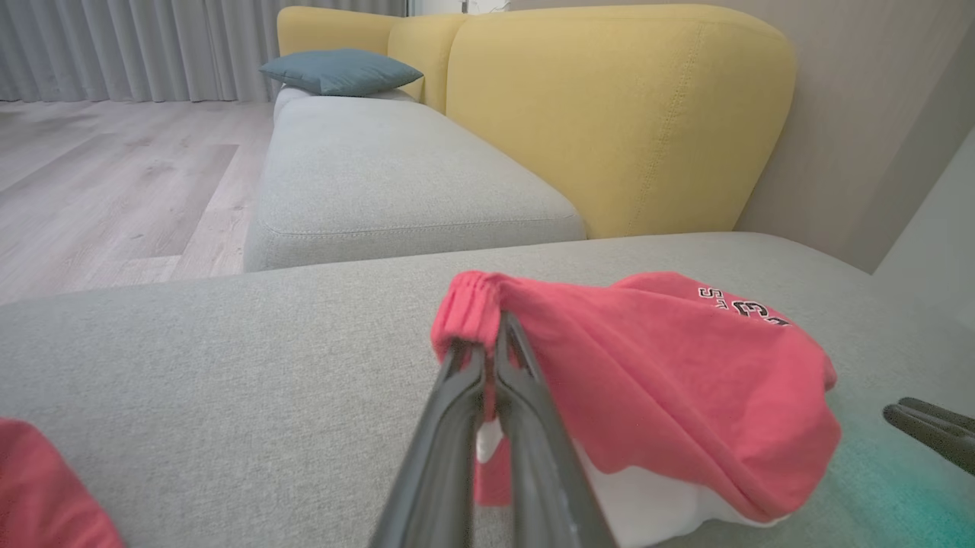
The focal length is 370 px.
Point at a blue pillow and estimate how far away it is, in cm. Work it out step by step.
Pixel: (353, 73)
Edges: (262, 72), (420, 72)
Size in the image = 420 - 262 = 158 px
Actual size ≈ 63.3 cm
Distance from the camera = focal length * actual size / size in the image = 370 * 63.3 / 158 = 148.2 cm
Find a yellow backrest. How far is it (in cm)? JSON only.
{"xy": [628, 96], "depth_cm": 61.6}
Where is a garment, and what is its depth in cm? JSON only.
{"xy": [688, 377], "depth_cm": 15.5}
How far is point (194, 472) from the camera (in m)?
0.179
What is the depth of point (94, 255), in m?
0.955
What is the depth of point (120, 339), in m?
0.256
